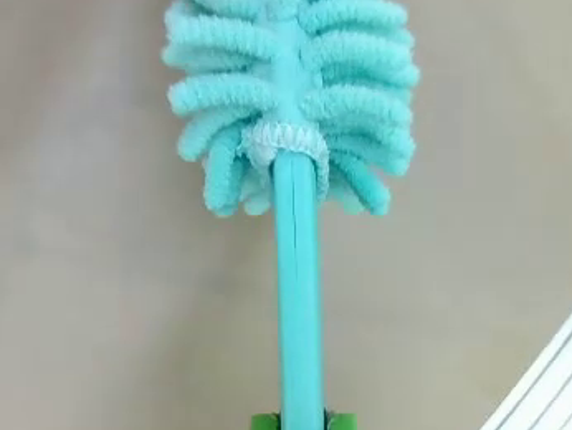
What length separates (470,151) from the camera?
1.150 ft

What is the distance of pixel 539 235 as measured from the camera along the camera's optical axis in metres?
0.358

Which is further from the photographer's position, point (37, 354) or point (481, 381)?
point (481, 381)

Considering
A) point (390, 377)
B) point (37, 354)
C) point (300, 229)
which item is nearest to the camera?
point (300, 229)

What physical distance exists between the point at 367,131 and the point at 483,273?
0.240 metres

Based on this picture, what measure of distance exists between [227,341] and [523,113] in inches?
9.03

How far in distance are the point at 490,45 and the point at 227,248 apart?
206mm

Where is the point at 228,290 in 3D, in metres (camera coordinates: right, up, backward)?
(-0.031, -0.041, -0.327)

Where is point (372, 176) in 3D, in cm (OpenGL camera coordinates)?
(2.1, 1.0, -14.8)

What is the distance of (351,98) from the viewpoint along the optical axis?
13.4 centimetres

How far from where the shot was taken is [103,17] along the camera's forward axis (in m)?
0.319

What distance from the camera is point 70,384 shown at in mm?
312

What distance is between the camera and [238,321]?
1.074ft

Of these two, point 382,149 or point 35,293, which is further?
point 35,293

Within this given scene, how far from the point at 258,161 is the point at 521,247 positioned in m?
0.272

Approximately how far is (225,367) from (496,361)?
6.62 inches

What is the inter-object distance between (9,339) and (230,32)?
0.820 feet

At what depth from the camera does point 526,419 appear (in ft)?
1.671

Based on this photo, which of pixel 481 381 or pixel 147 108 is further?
pixel 481 381

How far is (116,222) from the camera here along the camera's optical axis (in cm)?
31.8

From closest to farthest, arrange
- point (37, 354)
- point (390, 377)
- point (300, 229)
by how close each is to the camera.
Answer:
point (300, 229), point (37, 354), point (390, 377)

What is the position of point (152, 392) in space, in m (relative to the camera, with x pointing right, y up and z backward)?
(-0.075, -0.098, -0.319)

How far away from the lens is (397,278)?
34.2 cm
